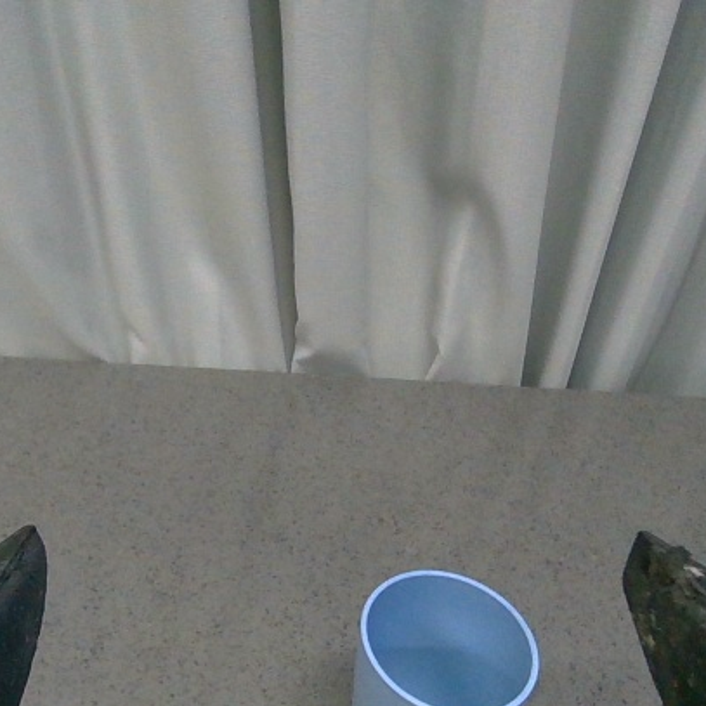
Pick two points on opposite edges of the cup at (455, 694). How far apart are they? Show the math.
Real size ≈ 7.5 cm
Endpoints: (354, 683), (528, 702)
Apparent size = √((528 - 354)² + (702 - 683)²) = 175 px
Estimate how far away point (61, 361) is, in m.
0.71
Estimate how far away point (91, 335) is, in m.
0.69
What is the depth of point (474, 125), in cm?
56.2
